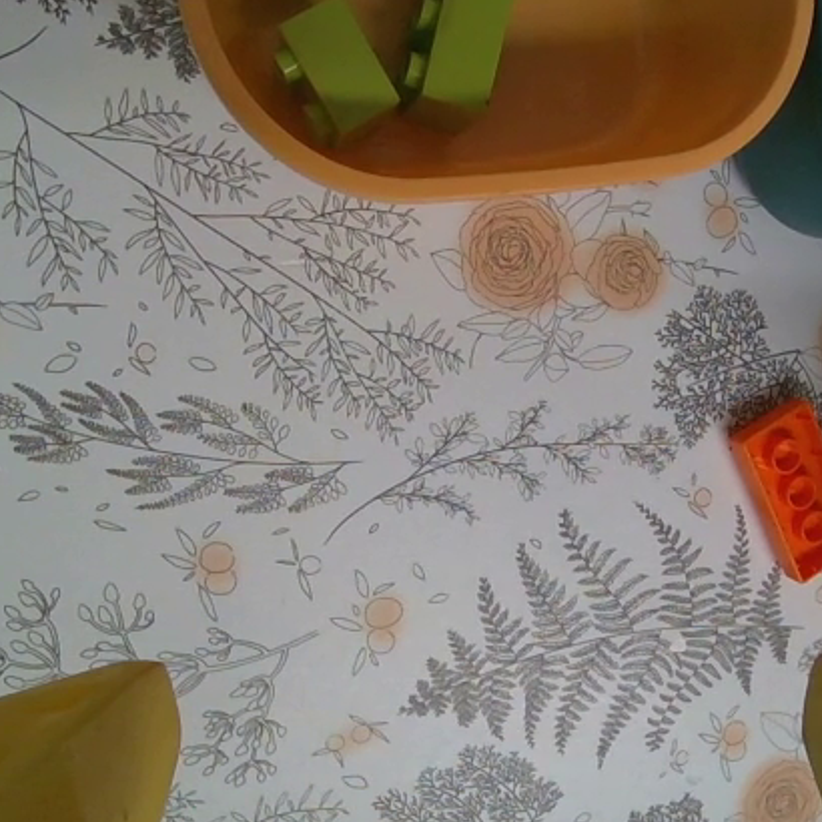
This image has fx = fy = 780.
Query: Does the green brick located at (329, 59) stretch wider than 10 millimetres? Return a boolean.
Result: True
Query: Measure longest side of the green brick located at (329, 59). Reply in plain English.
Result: I'd say 32 millimetres.
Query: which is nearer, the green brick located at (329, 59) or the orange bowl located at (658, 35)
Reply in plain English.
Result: It looks like the green brick is nearer.
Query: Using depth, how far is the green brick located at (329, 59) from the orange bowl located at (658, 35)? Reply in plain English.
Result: The distance is about 117 millimetres.
